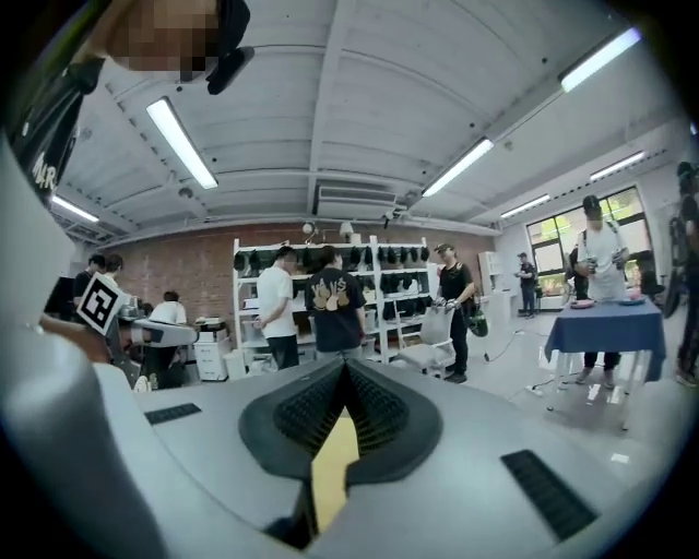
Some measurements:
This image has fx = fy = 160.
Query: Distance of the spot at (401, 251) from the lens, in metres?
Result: ~2.631 m
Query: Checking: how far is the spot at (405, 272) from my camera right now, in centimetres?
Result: ~260.3 cm
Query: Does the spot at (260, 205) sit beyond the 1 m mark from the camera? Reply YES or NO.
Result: YES
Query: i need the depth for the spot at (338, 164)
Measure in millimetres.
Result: ~2042 mm
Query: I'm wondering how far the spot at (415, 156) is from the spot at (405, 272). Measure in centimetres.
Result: ~175.9 cm
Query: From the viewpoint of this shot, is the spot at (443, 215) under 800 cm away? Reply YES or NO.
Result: YES
